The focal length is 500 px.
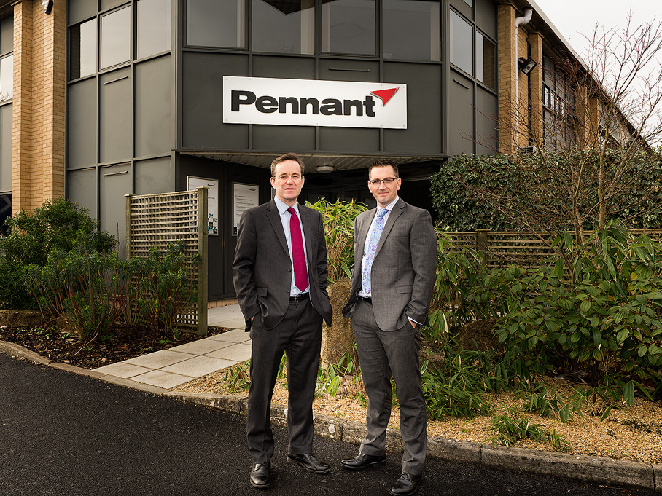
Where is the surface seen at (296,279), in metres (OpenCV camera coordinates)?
(-0.22, 0.20, 3.25)

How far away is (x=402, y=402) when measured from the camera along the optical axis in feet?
10.3

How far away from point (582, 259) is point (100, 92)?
10709 mm

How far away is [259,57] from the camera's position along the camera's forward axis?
1003 centimetres

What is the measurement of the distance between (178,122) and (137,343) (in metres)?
4.62

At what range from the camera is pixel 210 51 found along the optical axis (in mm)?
9843

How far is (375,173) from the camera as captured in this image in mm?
3301

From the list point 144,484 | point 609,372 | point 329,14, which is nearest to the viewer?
point 144,484

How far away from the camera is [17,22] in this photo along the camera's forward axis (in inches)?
496

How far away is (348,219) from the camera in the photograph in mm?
5037

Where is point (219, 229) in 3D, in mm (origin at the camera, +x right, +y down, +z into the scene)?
(-2387, -388, 10702)

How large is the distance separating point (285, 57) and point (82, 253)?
17.7 feet

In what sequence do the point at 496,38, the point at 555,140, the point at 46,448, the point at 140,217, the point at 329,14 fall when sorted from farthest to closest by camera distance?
the point at 496,38, the point at 329,14, the point at 140,217, the point at 555,140, the point at 46,448

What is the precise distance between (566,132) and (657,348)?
339 cm

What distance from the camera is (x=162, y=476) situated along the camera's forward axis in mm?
3279

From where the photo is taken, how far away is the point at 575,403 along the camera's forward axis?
403cm

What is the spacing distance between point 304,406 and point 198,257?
4748mm

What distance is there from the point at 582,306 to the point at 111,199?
32.8 feet

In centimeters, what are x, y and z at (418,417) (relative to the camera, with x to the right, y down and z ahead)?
(53, 104, 308)

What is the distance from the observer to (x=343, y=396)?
456cm

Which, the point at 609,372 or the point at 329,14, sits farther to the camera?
the point at 329,14

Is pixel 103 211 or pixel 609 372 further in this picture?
pixel 103 211
